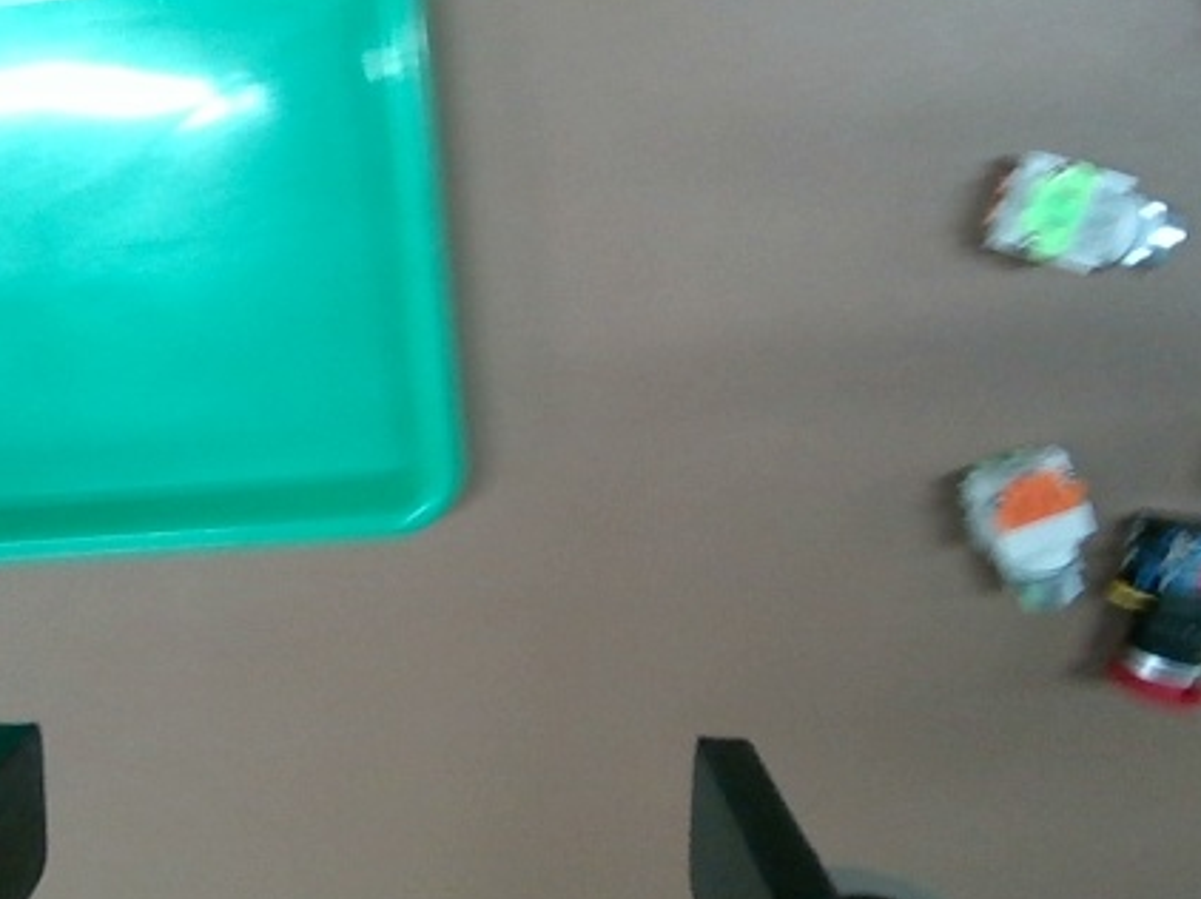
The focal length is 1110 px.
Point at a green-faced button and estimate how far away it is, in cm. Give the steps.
Pixel: (1080, 217)
Opposite edges: (991, 196), (1182, 241)
Size in the image = √((1182 − 991)² + (241 − 196)²) = 196 px
Actual size ≈ 7.2 cm
Distance from the camera = focal length × actual size / size in the image = 1110 × 7.2 / 196 = 40.8 cm
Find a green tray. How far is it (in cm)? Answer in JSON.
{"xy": [18, 229], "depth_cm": 45.8}
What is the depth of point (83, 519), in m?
0.481
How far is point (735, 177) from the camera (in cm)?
44.4
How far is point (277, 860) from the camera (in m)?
0.534
